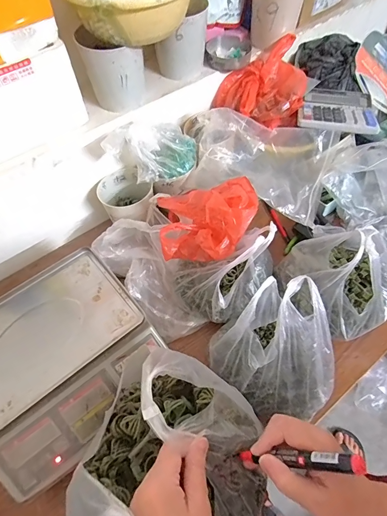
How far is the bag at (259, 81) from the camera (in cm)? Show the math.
Endpoints: (218, 88), (306, 88)
True size ≈ 20.1 cm
Size in pixels = 306 - 218 = 88 px
Focal length ≈ 310 px
Depth = focal length * true size / size in pixels = 310 * 20.1 / 88 = 70.8 cm
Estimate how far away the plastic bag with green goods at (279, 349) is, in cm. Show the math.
Endpoints: (268, 277), (268, 420)
True size ≈ 20.8 cm
Size in pixels = 420 - 277 = 143 px
Depth = focal length * true size / size in pixels = 310 * 20.8 / 143 = 45.1 cm
